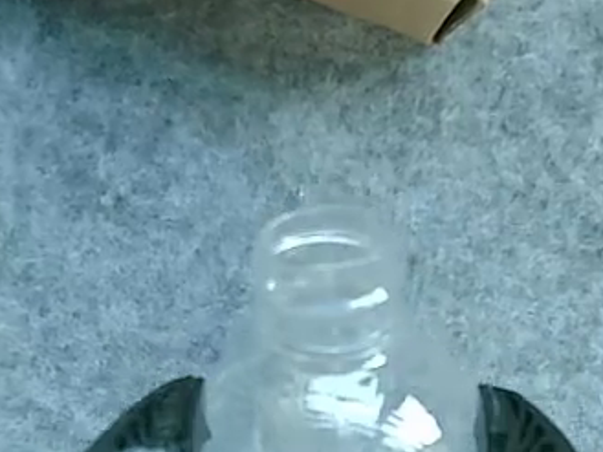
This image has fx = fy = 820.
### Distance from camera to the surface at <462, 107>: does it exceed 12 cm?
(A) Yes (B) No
(A)

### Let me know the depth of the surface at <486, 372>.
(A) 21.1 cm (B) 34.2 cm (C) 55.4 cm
(A)

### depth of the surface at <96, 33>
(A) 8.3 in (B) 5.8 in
(A)

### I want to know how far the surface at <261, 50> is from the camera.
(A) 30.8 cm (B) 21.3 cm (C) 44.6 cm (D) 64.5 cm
(B)

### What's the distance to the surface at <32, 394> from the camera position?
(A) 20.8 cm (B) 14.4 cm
(A)

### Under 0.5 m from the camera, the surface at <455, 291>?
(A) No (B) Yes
(B)

